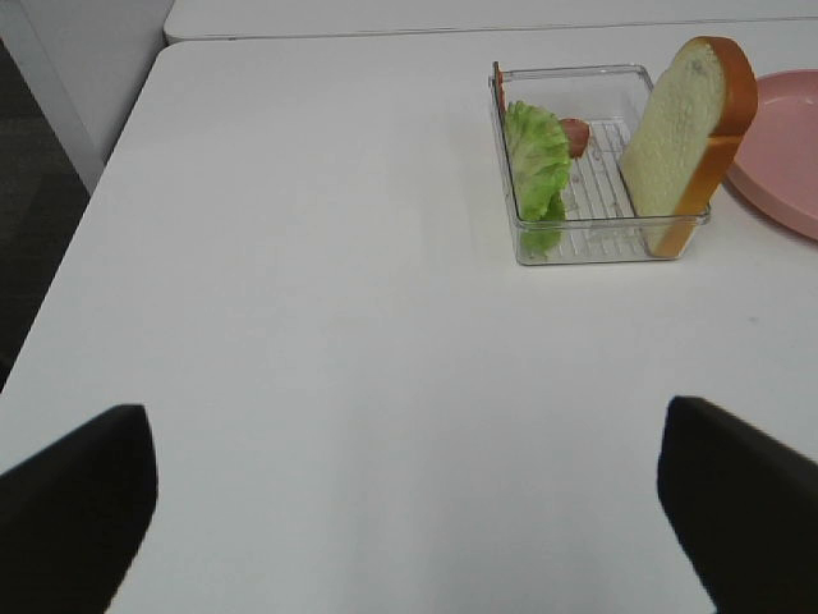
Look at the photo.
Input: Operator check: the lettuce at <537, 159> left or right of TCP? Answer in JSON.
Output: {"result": "right"}
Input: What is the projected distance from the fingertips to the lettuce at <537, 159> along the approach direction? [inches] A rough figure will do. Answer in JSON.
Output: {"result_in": 14}
